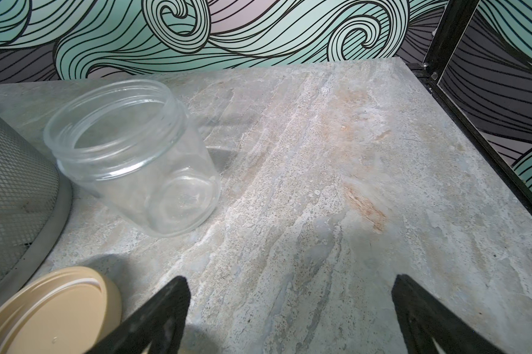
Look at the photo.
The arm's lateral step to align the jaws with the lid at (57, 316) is 16.6 cm left.
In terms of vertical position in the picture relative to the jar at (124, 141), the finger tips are further down.
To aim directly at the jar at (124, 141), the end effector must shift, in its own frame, up.
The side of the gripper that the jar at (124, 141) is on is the left.
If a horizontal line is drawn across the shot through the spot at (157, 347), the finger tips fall above it.
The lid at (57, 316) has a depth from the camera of 14.6 cm.
